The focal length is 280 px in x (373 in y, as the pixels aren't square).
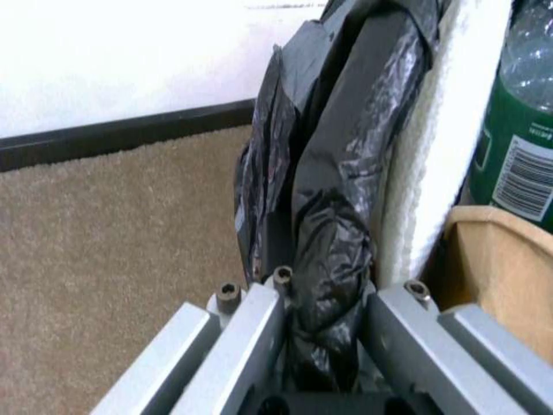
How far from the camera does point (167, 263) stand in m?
0.411

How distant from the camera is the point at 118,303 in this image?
1.255 ft

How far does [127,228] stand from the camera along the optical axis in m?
0.408

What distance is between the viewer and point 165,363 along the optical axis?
2.72 inches

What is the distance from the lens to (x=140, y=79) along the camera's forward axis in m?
0.354

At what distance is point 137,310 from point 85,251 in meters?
0.096

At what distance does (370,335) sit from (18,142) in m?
0.456

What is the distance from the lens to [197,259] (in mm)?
424

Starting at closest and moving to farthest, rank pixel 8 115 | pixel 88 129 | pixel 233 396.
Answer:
pixel 233 396
pixel 8 115
pixel 88 129

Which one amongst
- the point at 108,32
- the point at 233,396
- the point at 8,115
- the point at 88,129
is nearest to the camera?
the point at 233,396

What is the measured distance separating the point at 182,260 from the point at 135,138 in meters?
0.156

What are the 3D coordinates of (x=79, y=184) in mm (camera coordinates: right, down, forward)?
(-285, -24, 403)

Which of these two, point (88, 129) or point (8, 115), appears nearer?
point (8, 115)

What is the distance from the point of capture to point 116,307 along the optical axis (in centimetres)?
38.0

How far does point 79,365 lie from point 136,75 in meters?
0.287

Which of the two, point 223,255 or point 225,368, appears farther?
point 223,255

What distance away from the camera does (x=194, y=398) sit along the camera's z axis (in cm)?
6.1

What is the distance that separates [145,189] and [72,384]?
211 millimetres

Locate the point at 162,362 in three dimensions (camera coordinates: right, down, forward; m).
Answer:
(-0.028, 0.029, 0.069)

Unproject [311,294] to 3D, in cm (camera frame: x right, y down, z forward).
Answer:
(1.1, 2.0, 8.3)

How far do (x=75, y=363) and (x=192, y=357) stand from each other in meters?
0.383

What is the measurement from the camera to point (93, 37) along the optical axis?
0.284m

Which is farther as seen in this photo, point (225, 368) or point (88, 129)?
point (88, 129)
